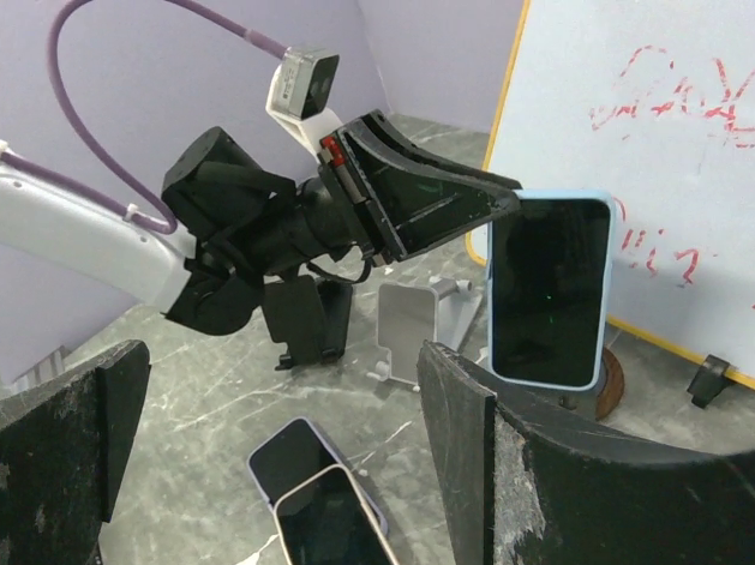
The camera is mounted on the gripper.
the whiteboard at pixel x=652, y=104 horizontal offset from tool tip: 10.6 inches right
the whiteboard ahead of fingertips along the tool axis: 10.9 inches
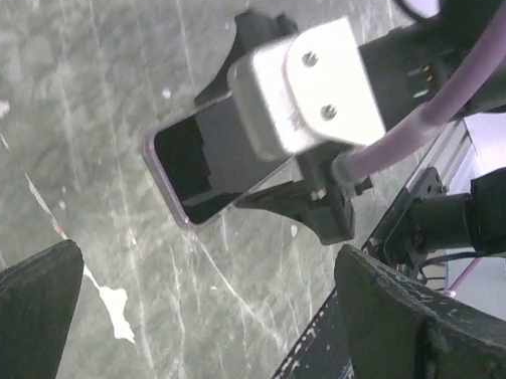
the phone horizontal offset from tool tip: 0.3 inches left
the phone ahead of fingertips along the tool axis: 5.3 inches
